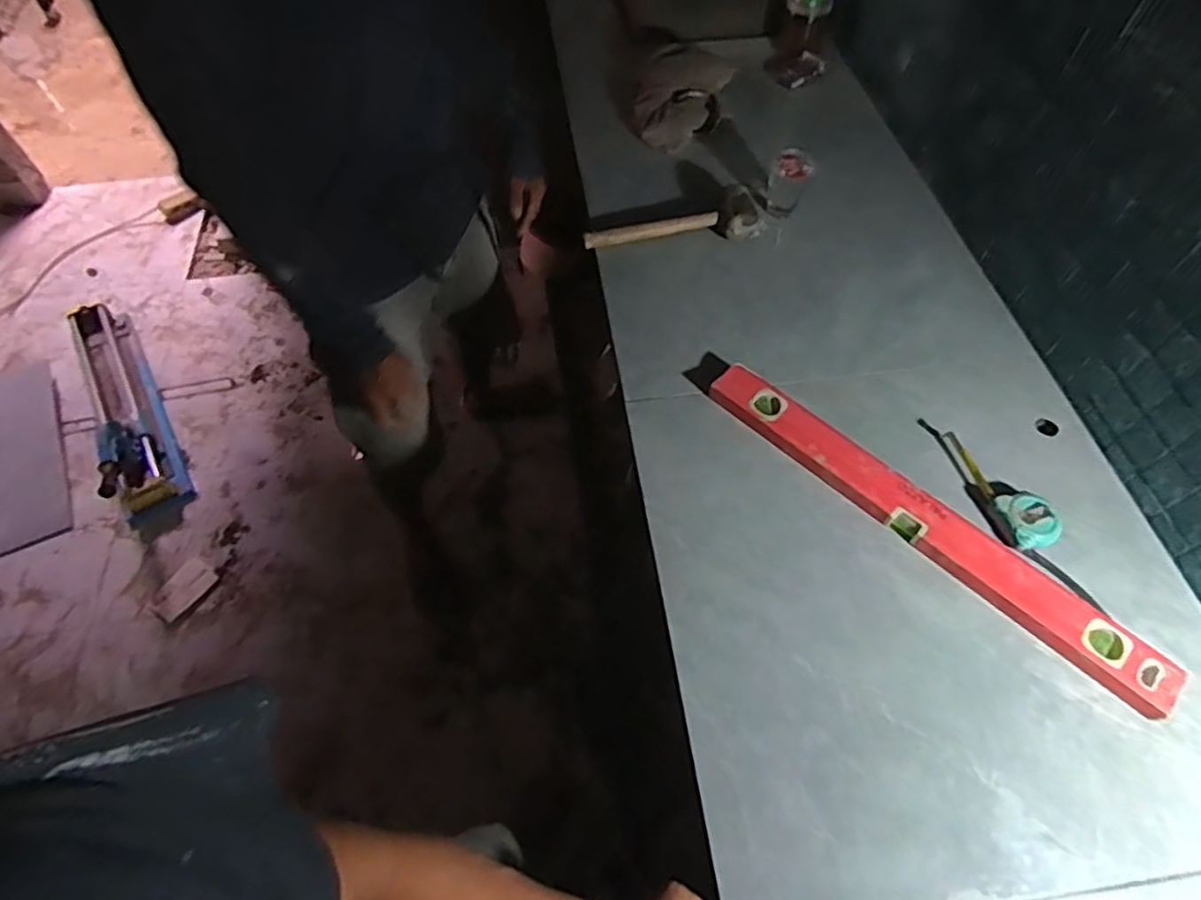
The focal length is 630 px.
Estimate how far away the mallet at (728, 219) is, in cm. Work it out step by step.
Edge pixels: (583, 236), (764, 222)
Real size ≈ 29.0 cm
Size in pixels = √((764 − 583)² + (236 − 222)²) = 182 px
Distance from the camera = focal length × real size ÷ size in pixels = 630 × 29.0 ÷ 182 = 100.4 cm
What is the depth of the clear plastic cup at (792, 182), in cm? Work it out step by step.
Edge pixels: (803, 150), (768, 213)
Real size ≈ 11.8 cm
Size in pixels = √((803 − 768)² + (213 − 150)²) = 72 px
Distance from the camera = focal length × real size ÷ size in pixels = 630 × 11.8 ÷ 72 = 103.2 cm
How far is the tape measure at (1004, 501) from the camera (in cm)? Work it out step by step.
Edge pixels: (950, 431), (1036, 551)
Real size ≈ 17.9 cm
Size in pixels = √((1036 − 950)² + (551 − 431)²) = 148 px
Distance from the camera = focal length × real size ÷ size in pixels = 630 × 17.9 ÷ 148 = 76.2 cm
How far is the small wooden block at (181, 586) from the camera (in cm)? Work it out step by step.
Edge pixels: (209, 563), (157, 617)
Real size ≈ 18.1 cm
Size in pixels = √((209 − 157)² + (617 − 563)²) = 75 px
Distance from the camera = focal length × real size ÷ size in pixels = 630 × 18.1 ÷ 75 = 152.0 cm
